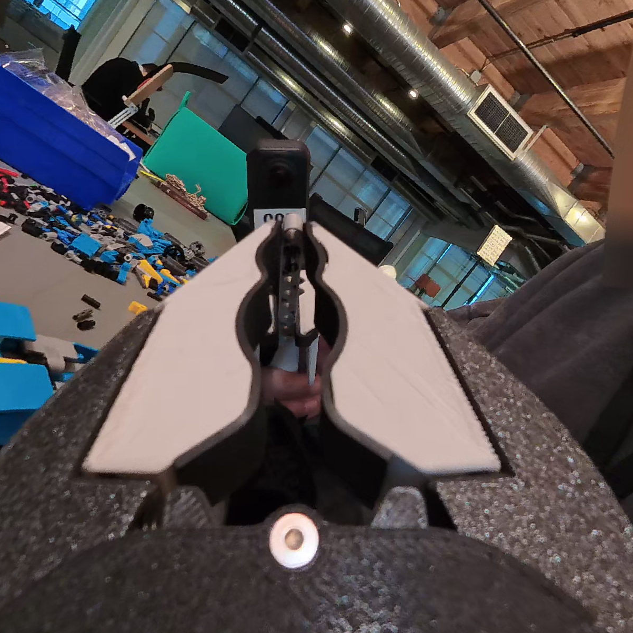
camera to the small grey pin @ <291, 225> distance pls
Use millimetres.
139 mm or so.

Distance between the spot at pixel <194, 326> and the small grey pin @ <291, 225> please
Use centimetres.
Best guess: 6.2 cm.

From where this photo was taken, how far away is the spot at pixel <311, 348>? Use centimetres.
Looks like 22.3 cm.

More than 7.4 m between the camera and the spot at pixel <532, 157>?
no

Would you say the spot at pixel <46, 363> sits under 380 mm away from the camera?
yes

